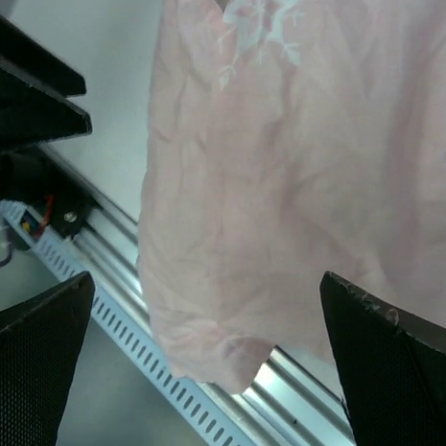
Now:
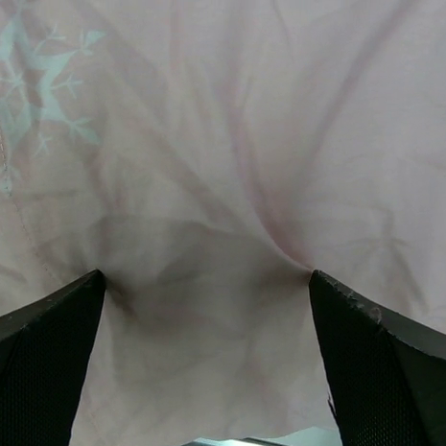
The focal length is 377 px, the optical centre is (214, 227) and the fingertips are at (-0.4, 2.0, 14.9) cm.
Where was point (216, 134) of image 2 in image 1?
[393, 69]
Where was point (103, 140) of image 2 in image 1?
[303, 62]
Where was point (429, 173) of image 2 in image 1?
out of view
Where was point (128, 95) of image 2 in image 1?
[333, 30]
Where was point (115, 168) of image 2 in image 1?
[303, 85]
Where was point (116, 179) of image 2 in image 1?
[300, 94]
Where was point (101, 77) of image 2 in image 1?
[319, 12]
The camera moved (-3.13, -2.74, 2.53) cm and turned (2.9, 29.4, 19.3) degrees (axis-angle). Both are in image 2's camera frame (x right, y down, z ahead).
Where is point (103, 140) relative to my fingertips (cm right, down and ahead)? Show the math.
In image 1: (303, 62)
Lens distortion: small
Corrected for the turn = (303, 62) rotated by (-2.9, -29.4, -19.3) degrees = (49, 90)
Shift in x = 49 - 103 = -54 px
Pixels from centre = 49 - 214 = -165 px
Depth = (focal length * move right - pixels from centre * move ahead) / shift = (377 * (-3.13) - (-165) * 2.53) / (-54) = (-1180.01 - (-417.45)) / (-54) = -762.56 / (-54) = 14.1 cm
Right of the camera = (x - centre x) * depth / focal length = (103 - 214) * 14.1 / 377 = -4.2 cm
Down from the camera = (y - centre y) * depth / focal length = (140 - 227) * 14.1 / 377 = -3.3 cm
From the fingertips = (right, down, depth) - fingertips = (-4.2, -3.3, 14.1) - (-0.4, 2.0, 14.9) = (-3.8, -5.3, -0.8) cm
Would closing now pinch that exact spot? no
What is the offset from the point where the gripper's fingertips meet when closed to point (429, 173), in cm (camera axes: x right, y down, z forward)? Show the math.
In image 1: out of view, so can't triangulate
Estimated depth ≈ 15.3 cm
Right of the camera = (x - centre x) * depth / focal length = (429 - 214) * 15.3 / 377 = 8.7 cm
Down from the camera = (y - centre y) * depth / focal length = (173 - 227) * 15.3 / 377 = -2.2 cm
From the fingertips = (right, down, depth) - fingertips = (8.7, -2.2, 15.3) - (-0.4, 2.0, 14.9) = (9.1, -4.2, 0.4) cm
Would closing now pinch that exact spot? no
